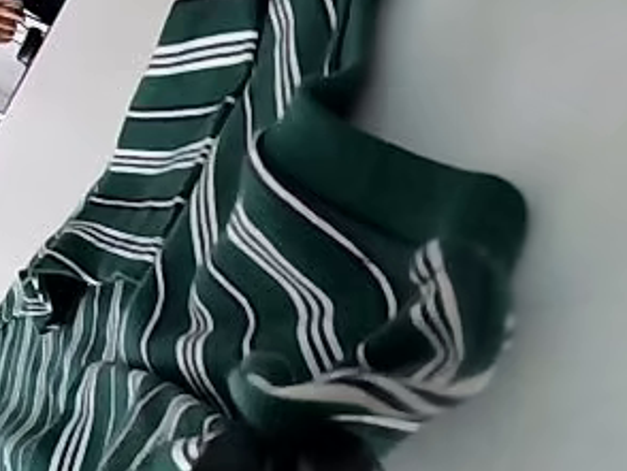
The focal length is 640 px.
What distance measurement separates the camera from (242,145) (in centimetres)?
20.2

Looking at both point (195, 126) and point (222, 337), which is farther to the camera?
point (195, 126)

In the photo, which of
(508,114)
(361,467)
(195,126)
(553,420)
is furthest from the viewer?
(195,126)

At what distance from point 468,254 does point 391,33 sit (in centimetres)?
9.2

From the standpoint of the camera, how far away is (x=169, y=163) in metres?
0.253

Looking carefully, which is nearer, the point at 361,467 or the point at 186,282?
the point at 361,467

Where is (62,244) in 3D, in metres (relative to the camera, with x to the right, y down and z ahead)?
(-0.111, 0.003, 0.284)

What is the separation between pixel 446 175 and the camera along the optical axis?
0.441 ft

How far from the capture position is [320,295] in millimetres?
134

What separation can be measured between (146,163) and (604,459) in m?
0.211

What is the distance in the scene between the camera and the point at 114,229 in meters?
0.268

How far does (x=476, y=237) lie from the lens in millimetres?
120

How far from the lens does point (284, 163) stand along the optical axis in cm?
15.2

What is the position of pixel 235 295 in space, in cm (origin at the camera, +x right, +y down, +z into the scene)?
(-1.9, 1.5, 15.9)

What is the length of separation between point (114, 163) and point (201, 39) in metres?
0.064

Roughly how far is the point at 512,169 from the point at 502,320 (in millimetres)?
37

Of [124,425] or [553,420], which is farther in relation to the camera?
[124,425]

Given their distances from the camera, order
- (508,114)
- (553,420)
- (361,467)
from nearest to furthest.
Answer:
(361,467) → (553,420) → (508,114)

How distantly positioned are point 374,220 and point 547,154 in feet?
0.113

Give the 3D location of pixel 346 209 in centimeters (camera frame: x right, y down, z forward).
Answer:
(0.7, -0.5, 13.7)

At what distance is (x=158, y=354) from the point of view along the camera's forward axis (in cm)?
18.3

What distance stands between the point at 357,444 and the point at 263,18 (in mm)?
183

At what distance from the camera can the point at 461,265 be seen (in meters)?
0.114
